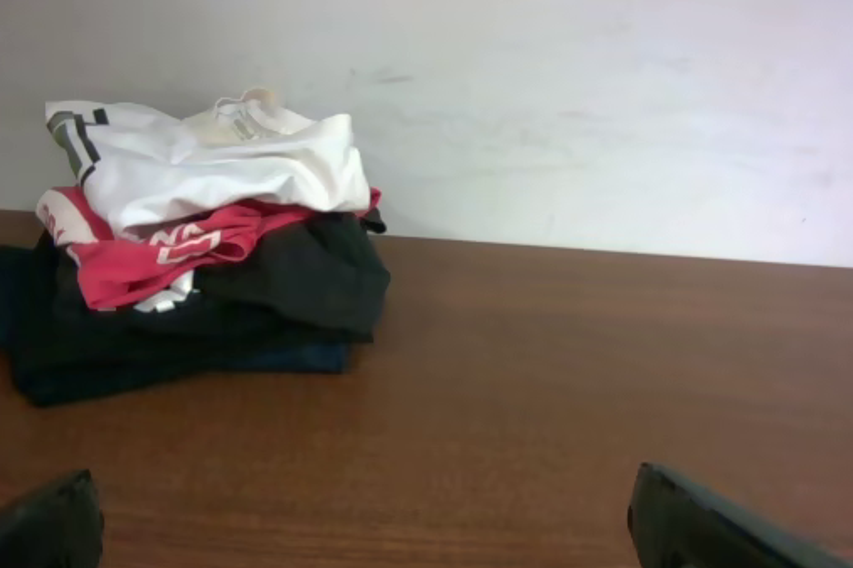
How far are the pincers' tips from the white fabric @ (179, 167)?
Approximately 13.2 inches

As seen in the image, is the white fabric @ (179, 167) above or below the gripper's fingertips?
Above

